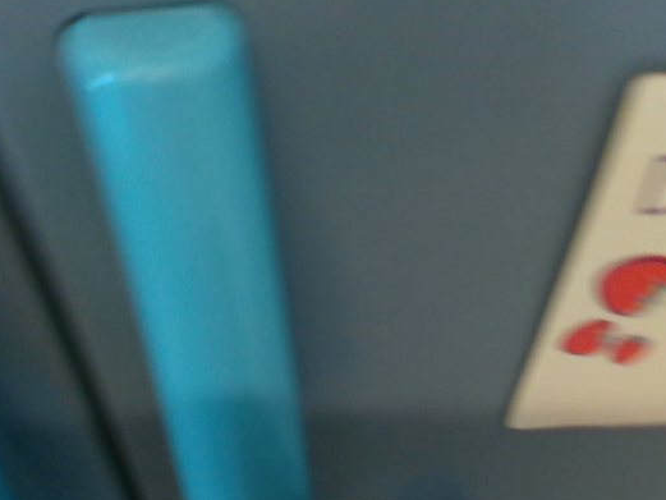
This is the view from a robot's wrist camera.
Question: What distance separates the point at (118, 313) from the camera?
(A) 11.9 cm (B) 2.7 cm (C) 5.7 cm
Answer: A

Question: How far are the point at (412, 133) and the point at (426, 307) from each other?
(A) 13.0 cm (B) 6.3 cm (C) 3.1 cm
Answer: C

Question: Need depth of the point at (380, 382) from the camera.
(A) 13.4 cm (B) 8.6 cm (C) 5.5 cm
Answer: A

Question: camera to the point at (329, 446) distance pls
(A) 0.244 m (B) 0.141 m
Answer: B

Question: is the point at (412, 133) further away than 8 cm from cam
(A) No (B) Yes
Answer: B

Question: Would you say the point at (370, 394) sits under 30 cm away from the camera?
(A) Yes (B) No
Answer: A

